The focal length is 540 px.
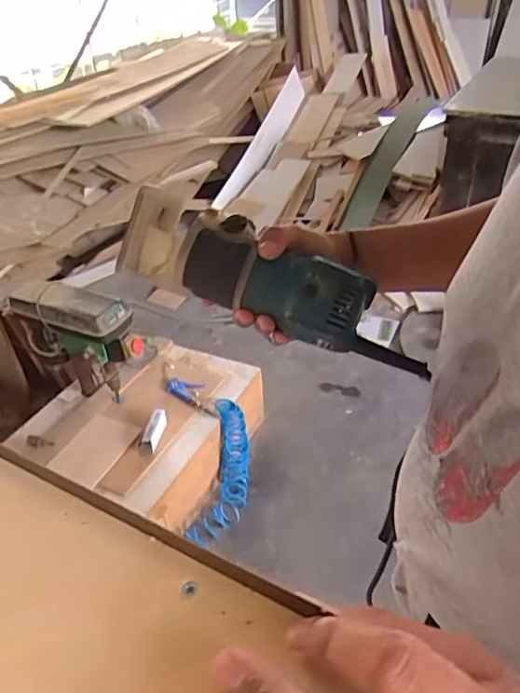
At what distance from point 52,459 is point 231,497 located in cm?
54.2

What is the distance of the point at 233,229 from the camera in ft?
1.527

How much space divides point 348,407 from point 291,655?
1898mm

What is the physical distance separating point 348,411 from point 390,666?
6.259 ft

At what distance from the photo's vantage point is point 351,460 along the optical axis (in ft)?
6.139

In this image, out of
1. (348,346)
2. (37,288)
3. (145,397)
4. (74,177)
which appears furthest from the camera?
(74,177)

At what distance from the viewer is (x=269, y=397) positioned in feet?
6.616

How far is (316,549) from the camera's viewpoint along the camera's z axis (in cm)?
159.4

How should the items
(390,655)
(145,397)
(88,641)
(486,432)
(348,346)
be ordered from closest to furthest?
(390,655), (88,641), (486,432), (348,346), (145,397)

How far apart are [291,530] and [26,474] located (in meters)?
1.491

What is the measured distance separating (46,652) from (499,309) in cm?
26.6

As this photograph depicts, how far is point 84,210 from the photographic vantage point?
98.67 inches

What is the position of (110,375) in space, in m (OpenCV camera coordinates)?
(-0.464, 0.091, 1.668)

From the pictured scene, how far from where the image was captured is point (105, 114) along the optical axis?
2568 mm

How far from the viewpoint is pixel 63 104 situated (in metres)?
2.480

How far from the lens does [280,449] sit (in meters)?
1.869

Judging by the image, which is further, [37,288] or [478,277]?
[37,288]

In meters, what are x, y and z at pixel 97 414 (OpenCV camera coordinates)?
(-0.511, 0.212, 1.690)

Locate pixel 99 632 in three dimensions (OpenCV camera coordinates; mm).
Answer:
(-57, 101, 190)

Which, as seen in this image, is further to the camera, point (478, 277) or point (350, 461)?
point (350, 461)

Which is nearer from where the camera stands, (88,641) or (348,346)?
(88,641)

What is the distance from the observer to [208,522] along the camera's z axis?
5.209 feet
